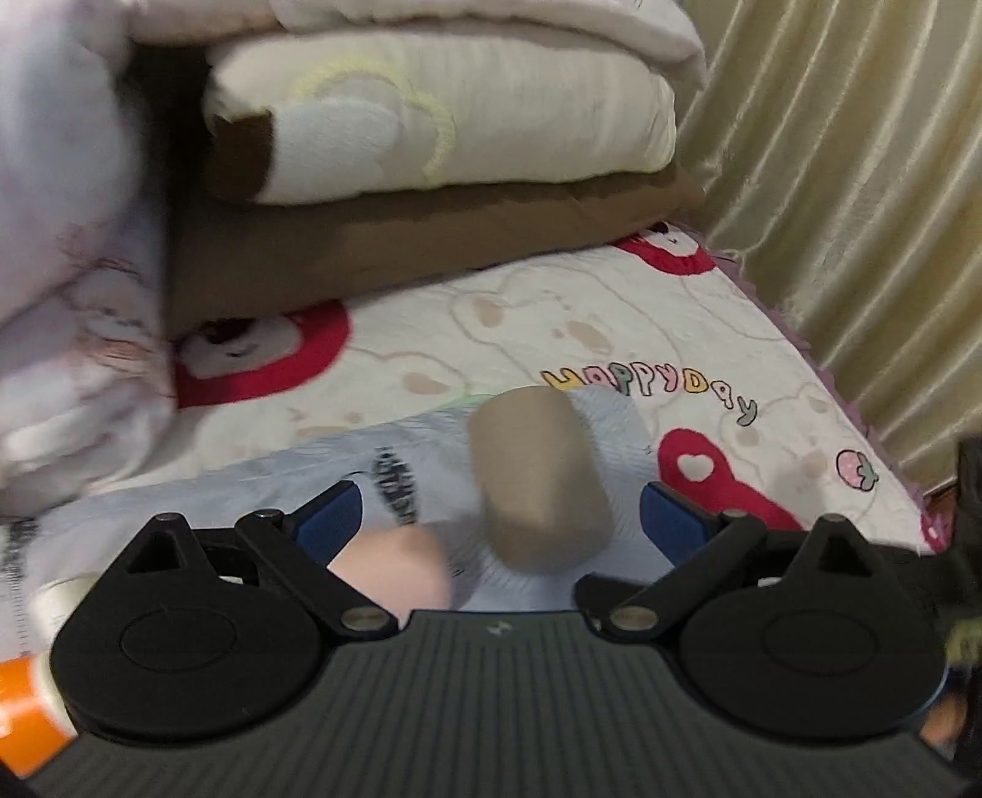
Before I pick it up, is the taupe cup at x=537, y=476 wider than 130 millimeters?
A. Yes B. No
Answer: B
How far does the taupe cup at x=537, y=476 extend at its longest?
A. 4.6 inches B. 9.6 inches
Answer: A
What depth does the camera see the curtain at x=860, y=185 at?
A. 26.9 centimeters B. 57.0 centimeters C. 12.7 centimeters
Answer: B
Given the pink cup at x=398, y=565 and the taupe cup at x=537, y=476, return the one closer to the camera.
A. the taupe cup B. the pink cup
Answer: B
